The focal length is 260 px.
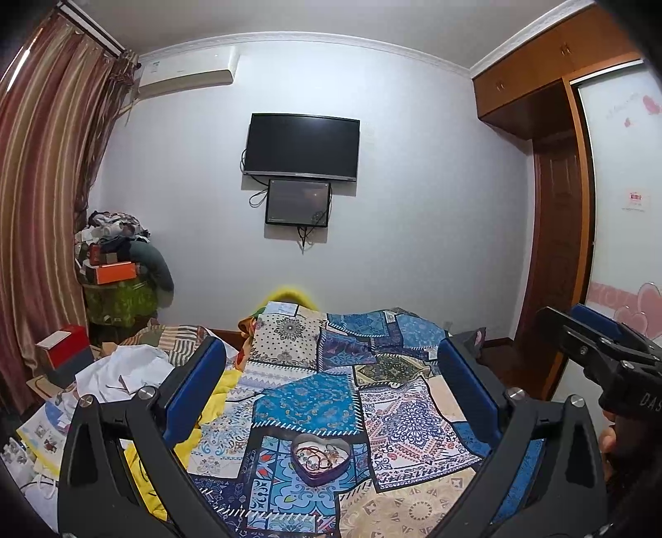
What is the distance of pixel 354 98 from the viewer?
154.9cm

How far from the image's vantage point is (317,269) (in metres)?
1.715

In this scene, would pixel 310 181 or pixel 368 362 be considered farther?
pixel 310 181

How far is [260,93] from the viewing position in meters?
1.468

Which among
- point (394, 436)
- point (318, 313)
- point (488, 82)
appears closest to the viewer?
point (394, 436)

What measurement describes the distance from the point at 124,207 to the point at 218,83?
119.5cm

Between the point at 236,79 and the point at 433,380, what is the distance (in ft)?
6.990

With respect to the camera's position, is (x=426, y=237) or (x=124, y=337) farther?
(x=426, y=237)

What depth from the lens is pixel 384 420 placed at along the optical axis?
0.438m

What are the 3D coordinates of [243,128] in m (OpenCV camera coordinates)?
(-0.613, -0.962, 1.500)

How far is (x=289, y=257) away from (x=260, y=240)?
228 mm

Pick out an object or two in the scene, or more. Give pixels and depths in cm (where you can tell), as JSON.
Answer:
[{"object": "patchwork bedspread", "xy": [372, 397], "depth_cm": 52.3}, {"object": "purple heart-shaped box", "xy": [321, 458], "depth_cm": 32.4}, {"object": "wardrobe", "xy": [559, 232]}, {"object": "TV", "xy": [302, 147], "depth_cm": 150.0}]

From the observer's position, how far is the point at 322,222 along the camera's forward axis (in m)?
1.590

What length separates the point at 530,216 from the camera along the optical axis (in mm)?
1831

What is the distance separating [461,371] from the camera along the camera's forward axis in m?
0.103

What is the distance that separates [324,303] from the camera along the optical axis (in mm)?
1761

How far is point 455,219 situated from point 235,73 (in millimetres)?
2032

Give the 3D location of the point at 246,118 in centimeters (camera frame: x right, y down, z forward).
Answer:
(-59.5, -104.0, 148.9)
